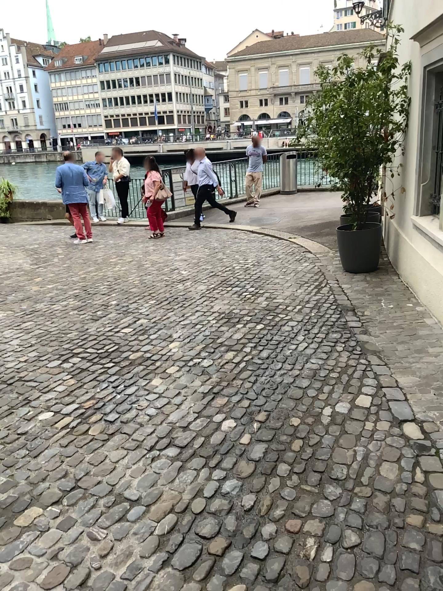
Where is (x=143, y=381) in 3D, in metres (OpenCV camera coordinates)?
(-0.55, 0.65, 3.47)

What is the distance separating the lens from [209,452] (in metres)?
2.63

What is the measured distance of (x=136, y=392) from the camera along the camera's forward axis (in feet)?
10.9

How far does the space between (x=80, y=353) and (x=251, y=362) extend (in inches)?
55.3

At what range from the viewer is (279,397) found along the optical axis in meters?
3.18

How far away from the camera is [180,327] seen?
4.43 metres

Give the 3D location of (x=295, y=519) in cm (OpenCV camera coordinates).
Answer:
(32, 100, 213)

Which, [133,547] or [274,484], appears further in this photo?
[274,484]

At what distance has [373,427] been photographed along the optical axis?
2.79 metres

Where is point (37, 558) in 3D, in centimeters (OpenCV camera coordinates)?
(-74, 109, 198)

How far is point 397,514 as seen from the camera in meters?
2.13

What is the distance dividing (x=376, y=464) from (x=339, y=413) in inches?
19.9

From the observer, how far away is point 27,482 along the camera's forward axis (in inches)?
96.3

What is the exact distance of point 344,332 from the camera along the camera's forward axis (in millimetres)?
4195

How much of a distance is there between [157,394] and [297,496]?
1293 mm

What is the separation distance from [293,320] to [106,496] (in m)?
2.59

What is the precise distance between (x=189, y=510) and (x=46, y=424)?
47.3 inches

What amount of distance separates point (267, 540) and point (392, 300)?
3.39 m

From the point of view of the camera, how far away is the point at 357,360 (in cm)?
366
